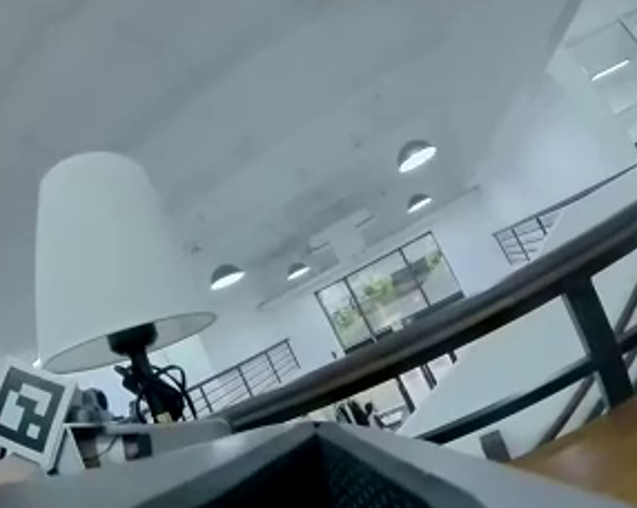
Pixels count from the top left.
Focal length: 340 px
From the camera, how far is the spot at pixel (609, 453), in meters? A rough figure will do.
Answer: 0.37 meters
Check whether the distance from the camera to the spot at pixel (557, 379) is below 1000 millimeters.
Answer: yes
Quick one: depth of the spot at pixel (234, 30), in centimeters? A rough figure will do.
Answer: 258 centimeters
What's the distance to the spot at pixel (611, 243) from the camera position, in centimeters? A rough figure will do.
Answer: 54 centimeters
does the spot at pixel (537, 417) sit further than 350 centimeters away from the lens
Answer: no
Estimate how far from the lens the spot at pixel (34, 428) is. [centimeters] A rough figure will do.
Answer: 18 centimeters
